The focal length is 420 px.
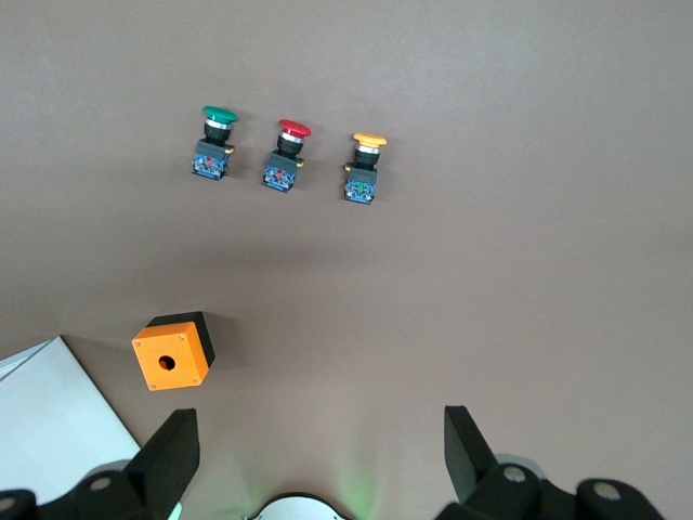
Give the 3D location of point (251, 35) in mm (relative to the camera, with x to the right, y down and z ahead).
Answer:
(-108, -251, 461)

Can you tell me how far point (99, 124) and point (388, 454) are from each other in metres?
0.608

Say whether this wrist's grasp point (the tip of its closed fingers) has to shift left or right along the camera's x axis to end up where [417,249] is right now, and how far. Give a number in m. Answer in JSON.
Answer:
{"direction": "right", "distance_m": 0.099}

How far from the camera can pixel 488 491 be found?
98mm

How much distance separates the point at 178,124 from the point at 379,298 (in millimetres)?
331

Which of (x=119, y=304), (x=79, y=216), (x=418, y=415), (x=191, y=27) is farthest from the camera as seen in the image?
(x=418, y=415)

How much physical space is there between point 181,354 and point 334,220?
256mm

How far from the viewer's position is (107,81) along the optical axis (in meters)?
0.479

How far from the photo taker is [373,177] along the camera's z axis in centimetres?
48.4

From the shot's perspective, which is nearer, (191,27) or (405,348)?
(191,27)

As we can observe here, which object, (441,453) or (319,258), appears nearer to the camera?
(319,258)

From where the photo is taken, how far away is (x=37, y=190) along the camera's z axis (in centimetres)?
52.0

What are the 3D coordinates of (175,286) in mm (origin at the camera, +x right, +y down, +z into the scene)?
(-233, 33, 562)

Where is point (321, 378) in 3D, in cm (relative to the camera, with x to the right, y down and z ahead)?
(-4.1, 16.9, 60.8)

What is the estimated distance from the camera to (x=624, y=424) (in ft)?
2.067

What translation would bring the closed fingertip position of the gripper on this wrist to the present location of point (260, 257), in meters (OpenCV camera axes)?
(-0.105, -0.066, 0.384)

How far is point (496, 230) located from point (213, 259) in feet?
1.205

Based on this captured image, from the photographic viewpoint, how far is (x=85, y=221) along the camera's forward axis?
0.533m

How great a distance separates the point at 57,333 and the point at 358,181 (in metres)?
0.475

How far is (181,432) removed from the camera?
0.134 metres

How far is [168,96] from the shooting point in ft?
1.590

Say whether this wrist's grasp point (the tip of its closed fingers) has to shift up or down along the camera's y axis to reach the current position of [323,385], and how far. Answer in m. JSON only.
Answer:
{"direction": "down", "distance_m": 0.120}

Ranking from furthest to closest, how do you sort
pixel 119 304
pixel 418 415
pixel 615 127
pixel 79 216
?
pixel 418 415
pixel 119 304
pixel 79 216
pixel 615 127

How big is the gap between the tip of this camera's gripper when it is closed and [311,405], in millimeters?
487

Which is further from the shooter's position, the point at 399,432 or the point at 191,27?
the point at 399,432

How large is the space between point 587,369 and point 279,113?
54.9cm

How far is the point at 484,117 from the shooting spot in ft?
1.599
